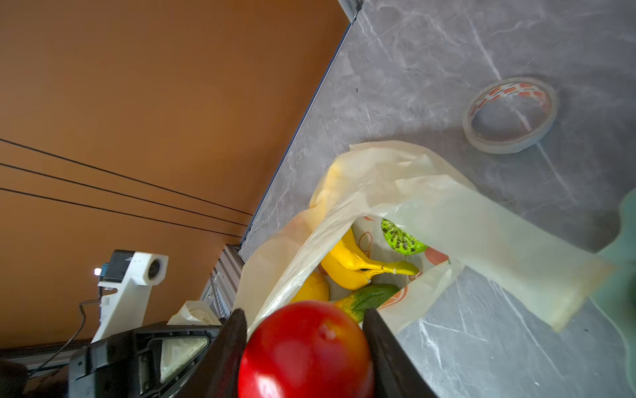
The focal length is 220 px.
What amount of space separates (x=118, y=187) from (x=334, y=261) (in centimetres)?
44.9

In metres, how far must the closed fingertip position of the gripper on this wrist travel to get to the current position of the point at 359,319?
0.258

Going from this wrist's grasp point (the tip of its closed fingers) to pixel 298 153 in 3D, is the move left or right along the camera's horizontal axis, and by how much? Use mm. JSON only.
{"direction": "left", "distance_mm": 28}

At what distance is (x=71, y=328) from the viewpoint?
0.487 m

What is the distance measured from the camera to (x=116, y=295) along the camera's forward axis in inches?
9.07

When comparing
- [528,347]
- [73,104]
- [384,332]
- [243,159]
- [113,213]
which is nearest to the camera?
[384,332]

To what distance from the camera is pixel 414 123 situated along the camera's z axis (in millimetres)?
392

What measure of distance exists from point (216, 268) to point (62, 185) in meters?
0.375

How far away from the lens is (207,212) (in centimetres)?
58.4

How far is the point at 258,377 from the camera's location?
0.068 m

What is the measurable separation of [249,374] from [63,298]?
643mm

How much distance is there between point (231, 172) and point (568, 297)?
58.8 centimetres

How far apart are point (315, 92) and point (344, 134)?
23.2 centimetres

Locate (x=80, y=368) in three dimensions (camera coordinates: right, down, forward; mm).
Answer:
(-184, 132, 179)

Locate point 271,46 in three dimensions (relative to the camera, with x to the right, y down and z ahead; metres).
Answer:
(-0.094, -0.326, 0.533)

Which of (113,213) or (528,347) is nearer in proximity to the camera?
(528,347)

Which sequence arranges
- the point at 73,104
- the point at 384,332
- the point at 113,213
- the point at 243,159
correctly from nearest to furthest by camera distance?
the point at 384,332 < the point at 73,104 < the point at 113,213 < the point at 243,159

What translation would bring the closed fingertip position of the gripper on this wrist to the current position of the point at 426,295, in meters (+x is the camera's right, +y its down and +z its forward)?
(0.126, 0.053, 0.147)

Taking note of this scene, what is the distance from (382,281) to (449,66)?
0.355 metres

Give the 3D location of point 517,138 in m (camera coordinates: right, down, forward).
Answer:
(0.256, -0.062, 0.275)

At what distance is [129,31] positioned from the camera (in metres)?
0.379

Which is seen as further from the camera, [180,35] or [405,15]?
[405,15]

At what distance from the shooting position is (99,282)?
23.5 centimetres

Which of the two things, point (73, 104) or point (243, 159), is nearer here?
point (73, 104)

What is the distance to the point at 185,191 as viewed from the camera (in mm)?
531

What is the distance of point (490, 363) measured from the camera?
0.252 m

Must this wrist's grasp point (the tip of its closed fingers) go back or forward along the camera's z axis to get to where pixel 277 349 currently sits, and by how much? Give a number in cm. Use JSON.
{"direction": "back", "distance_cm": 2.4}
